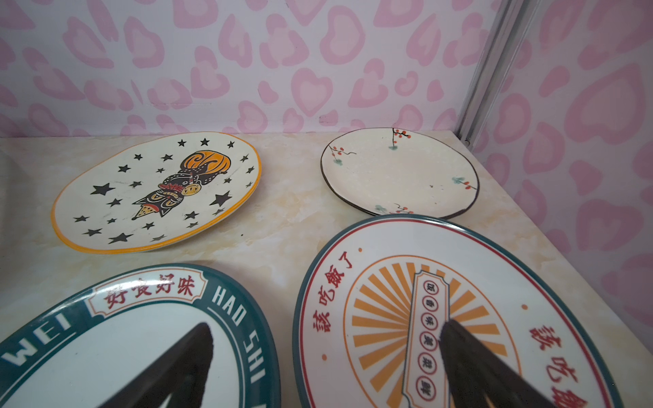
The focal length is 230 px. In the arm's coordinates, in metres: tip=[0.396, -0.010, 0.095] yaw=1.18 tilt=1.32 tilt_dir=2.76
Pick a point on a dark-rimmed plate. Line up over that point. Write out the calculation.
Dark-rimmed plate: at (141, 318)
Going straight down, the gripper lands at: (324, 385)
Offset right in the image ≈ -0.142 m
Offset up in the image ≈ 0.043 m
Image right, in the arm's axes = (cos(yaw), sin(yaw)) = (cos(1.18), sin(1.18)) = (0.381, 0.925)
Image up, in the arm's axes = (-sin(yaw), cos(yaw)) = (-0.925, 0.381)
Move = offset right × image right + offset up × image up = -0.142 × (0.381, 0.925) + 0.043 × (-0.925, 0.381) = (-0.094, -0.115) m
Target = tip + move = (0.396, -0.010) + (-0.094, -0.115) = (0.302, -0.125) m
Distance to move = √((-0.094)² + (-0.115)²) = 0.149 m
Lined up to begin with (within 0.02 m)? 0.149 ≥ 0.02, so no
